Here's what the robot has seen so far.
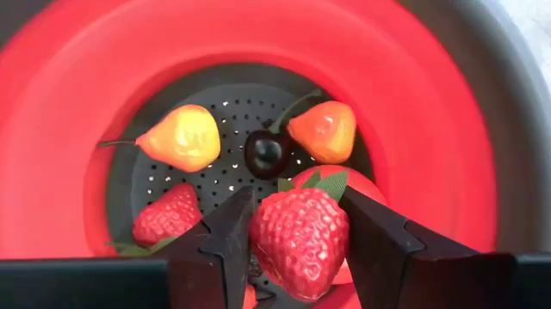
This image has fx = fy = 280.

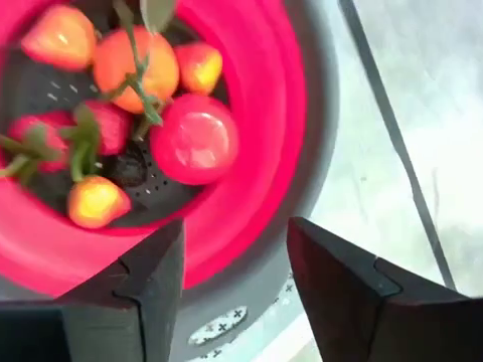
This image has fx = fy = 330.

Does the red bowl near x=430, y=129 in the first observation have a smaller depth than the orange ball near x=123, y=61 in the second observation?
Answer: yes
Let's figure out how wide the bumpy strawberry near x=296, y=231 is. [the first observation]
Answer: approx. 1.2in
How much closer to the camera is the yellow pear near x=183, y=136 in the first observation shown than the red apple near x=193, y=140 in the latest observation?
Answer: 2.5in
